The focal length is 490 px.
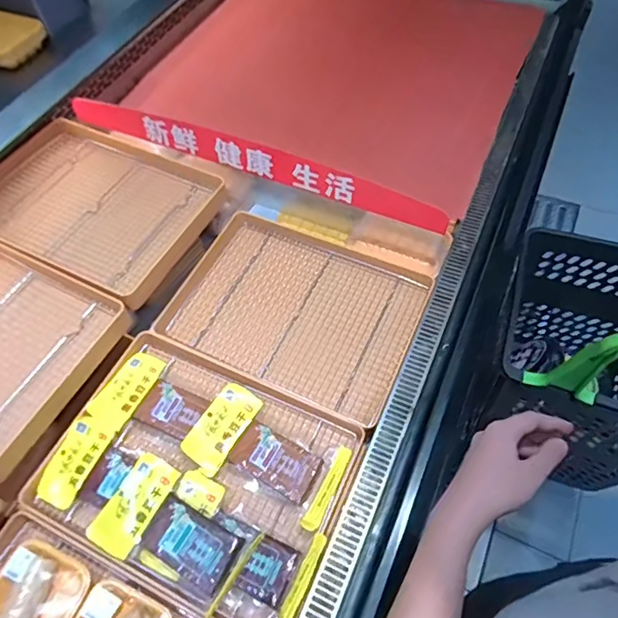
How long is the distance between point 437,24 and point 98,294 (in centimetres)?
117.7

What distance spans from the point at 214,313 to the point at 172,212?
20.8 cm

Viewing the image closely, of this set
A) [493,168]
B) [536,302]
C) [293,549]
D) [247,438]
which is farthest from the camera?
[536,302]

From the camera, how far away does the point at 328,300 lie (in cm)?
86.3

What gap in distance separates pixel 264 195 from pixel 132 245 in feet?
1.128

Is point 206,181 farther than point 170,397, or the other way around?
point 206,181

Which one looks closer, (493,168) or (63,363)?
(63,363)

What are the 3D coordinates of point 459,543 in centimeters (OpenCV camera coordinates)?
(11.4, 17.9, 37.3)

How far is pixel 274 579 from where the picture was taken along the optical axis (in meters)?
0.609

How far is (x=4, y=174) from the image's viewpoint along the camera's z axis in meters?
0.926

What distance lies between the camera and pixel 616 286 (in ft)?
3.678

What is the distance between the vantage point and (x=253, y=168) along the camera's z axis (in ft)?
2.838

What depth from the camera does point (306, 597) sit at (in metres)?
0.602

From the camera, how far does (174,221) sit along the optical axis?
89.6 centimetres

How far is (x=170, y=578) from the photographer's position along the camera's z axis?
2.056 ft

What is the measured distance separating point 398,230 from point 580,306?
0.615 m

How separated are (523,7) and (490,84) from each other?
0.622 ft

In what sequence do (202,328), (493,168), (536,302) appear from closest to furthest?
(202,328) < (493,168) < (536,302)

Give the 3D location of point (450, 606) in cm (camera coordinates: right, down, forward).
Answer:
(10.1, 21.1, 34.9)

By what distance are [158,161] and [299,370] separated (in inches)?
19.92

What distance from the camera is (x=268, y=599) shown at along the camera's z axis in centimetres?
60.2

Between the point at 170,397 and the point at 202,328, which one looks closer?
the point at 170,397

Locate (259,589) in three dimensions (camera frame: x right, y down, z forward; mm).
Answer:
(-60, 346, 604)
